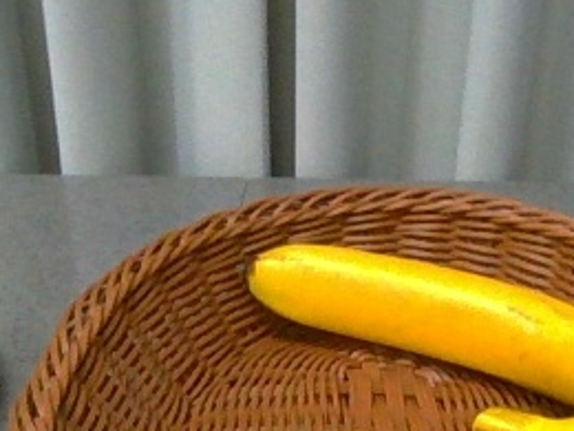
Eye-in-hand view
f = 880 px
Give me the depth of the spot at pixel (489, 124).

I'd estimate 0.637m.

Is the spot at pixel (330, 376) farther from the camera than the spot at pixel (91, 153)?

Nope.

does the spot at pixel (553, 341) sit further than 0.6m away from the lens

Nope.

